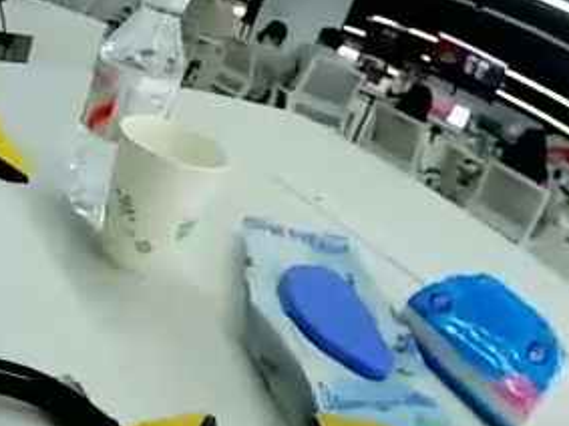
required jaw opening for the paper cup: 2.1 in.
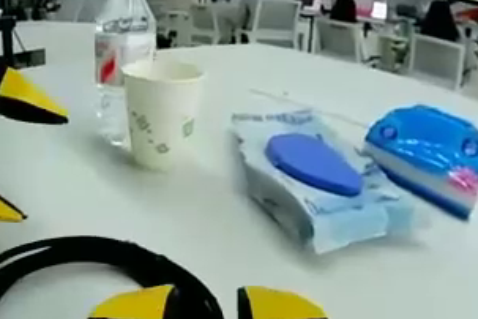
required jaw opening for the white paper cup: 2.3 in.
